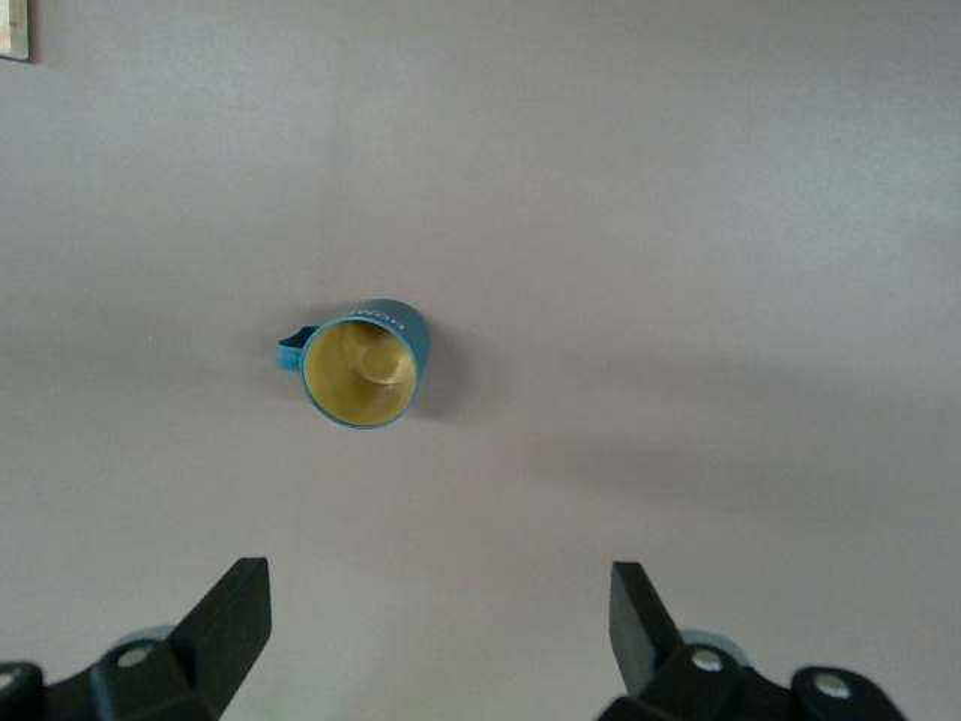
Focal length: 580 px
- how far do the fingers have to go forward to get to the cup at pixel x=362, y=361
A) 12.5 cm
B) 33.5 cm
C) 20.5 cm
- B
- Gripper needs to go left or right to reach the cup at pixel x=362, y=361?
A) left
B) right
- A
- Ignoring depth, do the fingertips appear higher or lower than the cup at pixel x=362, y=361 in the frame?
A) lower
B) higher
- A
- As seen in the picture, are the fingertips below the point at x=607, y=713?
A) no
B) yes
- A
